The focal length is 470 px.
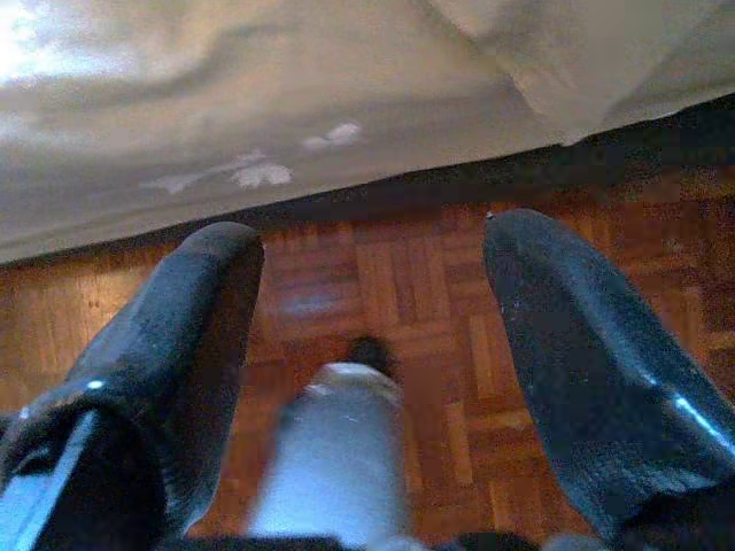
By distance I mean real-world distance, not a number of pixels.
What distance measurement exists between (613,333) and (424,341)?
0.642 m

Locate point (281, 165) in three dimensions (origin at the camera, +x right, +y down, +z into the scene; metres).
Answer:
(-0.061, -0.078, 0.344)

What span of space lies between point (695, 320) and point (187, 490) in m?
0.861

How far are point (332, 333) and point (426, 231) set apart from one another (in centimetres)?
20.8

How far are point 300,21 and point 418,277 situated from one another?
1.564 ft

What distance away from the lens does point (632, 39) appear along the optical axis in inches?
7.64

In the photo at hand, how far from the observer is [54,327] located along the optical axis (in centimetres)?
68.1

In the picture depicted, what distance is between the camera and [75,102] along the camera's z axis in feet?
0.848

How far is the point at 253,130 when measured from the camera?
0.953ft

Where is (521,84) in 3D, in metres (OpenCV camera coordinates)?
(0.083, -0.097, 0.236)

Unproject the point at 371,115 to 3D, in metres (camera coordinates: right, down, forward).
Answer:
(0.005, -0.098, 0.290)

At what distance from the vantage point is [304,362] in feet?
2.278

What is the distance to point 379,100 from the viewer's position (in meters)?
0.280

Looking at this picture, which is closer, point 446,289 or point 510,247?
point 510,247

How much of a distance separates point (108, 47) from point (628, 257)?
72.8 cm

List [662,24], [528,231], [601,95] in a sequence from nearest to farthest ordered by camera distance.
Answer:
[528,231], [662,24], [601,95]

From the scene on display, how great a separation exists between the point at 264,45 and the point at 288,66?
0.054ft

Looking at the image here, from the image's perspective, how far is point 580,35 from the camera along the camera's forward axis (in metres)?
0.196

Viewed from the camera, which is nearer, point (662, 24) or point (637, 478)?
point (637, 478)

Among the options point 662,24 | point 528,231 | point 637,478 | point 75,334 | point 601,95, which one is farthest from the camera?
point 75,334

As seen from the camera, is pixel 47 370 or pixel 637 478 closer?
pixel 637 478

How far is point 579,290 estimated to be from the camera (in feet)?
0.218

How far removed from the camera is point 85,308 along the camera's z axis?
26.80 inches
